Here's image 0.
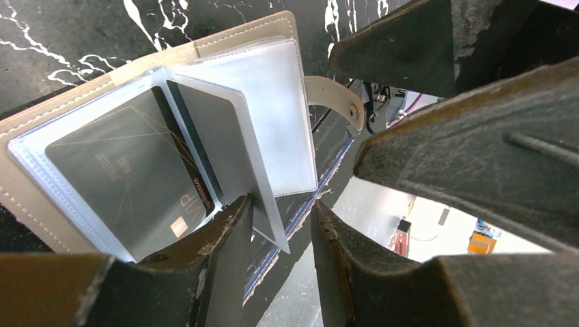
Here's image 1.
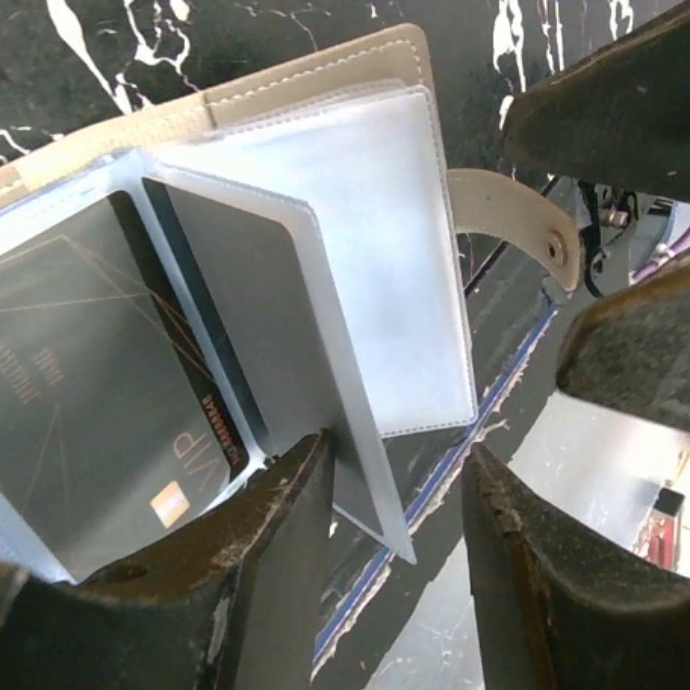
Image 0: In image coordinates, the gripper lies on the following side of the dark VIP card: right.
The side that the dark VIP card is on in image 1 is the left.
